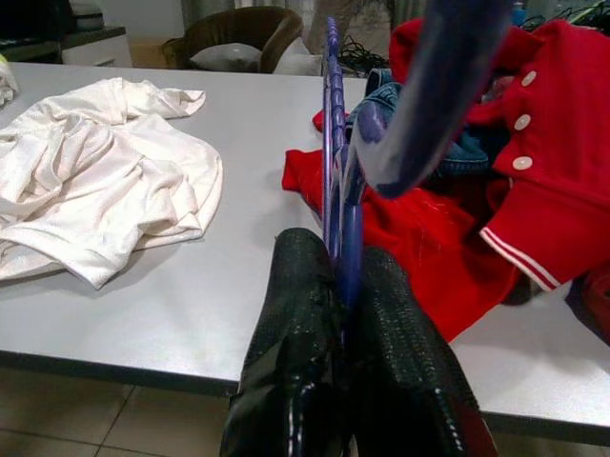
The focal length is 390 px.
Pixel (392,209) appears at a camera distance of twenty-three centimetres.
The camera is separated from pixel (199,97) by sixty-one centimetres.
Seen from the camera, pixel (578,416) lies at a depth of eighteen centimetres.
Relative to the camera, pixel (31,293) sits at a depth of twenty-five centimetres.
From the lens, pixel (478,283) is about twenty-two centimetres away.
Comparing pixel (439,272) and pixel (355,300), the smaller distance from the camera belongs to pixel (355,300).
